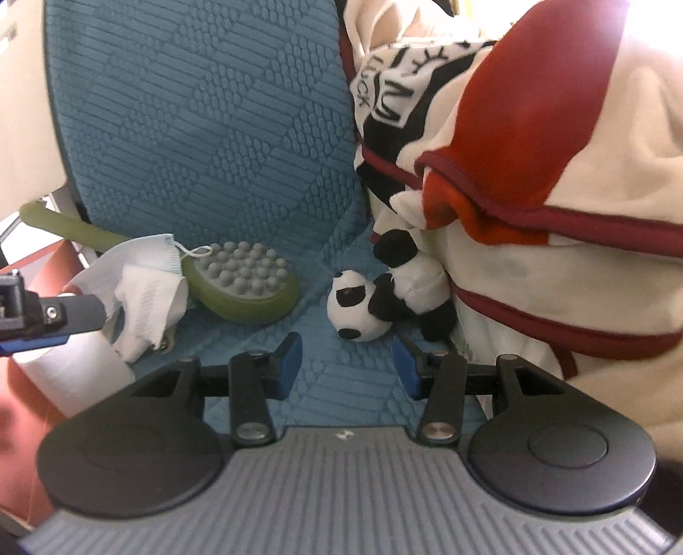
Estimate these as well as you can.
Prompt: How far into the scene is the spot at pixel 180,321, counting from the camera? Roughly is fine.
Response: 32 centimetres

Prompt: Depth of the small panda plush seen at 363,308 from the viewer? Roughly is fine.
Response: 25 centimetres

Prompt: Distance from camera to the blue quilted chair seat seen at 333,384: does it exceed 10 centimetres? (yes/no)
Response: yes

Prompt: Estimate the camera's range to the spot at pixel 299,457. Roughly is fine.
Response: 5 centimetres

